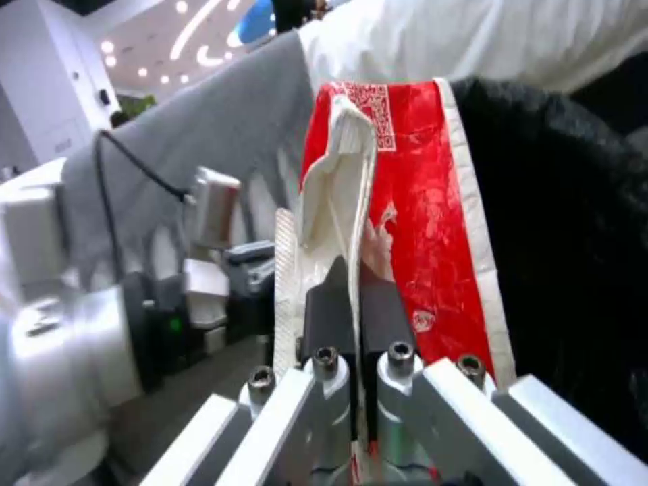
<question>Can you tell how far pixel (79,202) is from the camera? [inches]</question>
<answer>Maybe 20.8in.</answer>
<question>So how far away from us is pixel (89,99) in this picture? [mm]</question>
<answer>About 5149mm.</answer>
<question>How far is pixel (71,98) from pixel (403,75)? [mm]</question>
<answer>It comes to 5941mm.</answer>
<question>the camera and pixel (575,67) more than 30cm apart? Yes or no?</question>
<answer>Yes.</answer>
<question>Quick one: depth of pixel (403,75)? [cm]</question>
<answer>Pixel (403,75) sits about 53.8cm away.</answer>
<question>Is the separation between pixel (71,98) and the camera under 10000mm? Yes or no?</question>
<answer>Yes.</answer>
